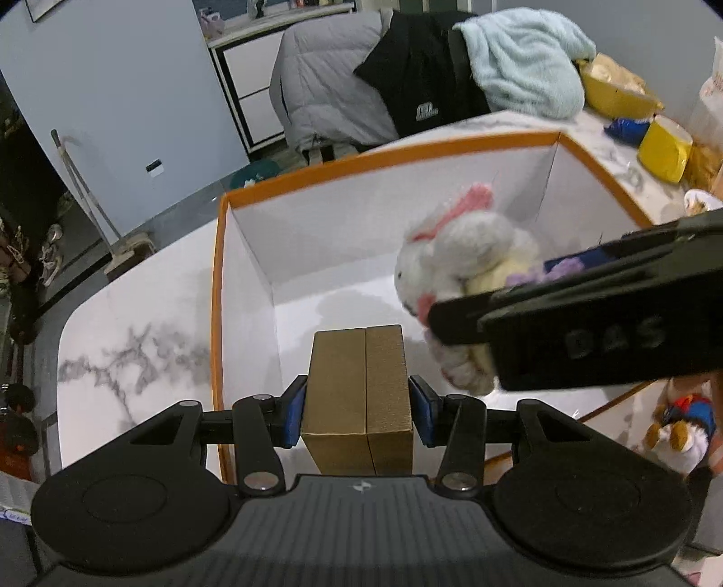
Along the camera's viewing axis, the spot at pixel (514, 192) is 27.4 centimetres out.
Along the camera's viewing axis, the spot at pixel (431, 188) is 25.7 centimetres out.
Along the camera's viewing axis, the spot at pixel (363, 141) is 75.7 centimetres out.
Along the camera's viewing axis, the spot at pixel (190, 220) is 154.0 centimetres out.
